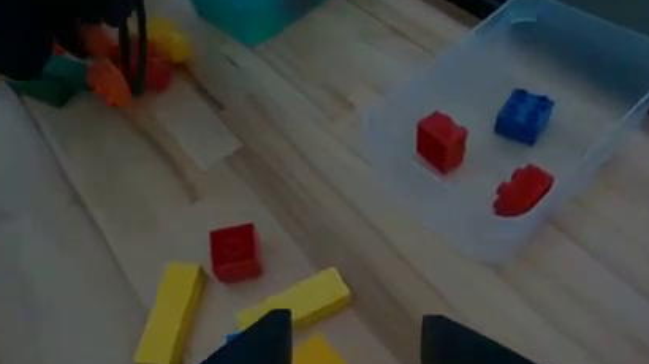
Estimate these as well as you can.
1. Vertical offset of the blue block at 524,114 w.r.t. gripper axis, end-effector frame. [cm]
up by 1.0 cm
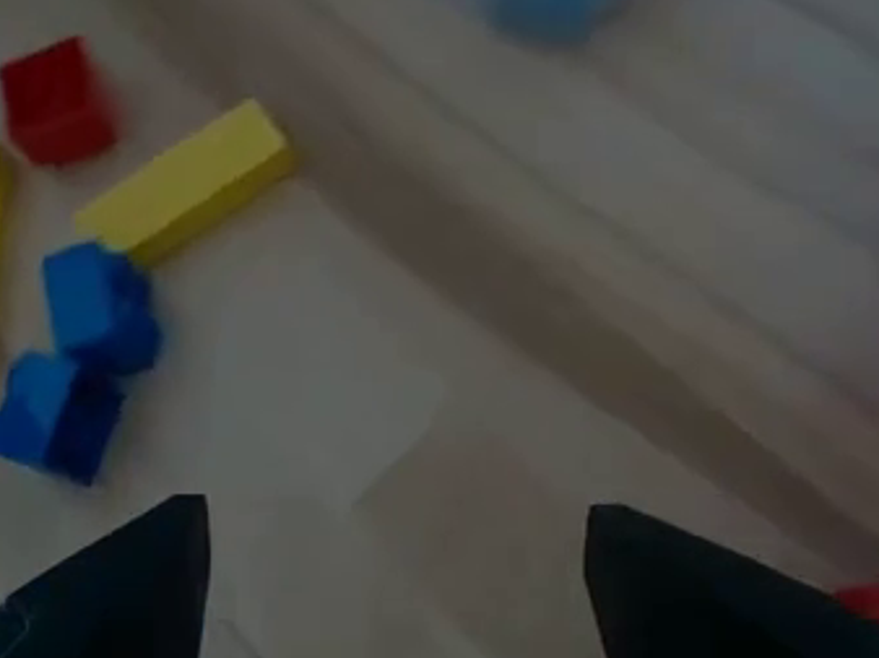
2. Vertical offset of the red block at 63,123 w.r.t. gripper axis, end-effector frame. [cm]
up by 3.8 cm
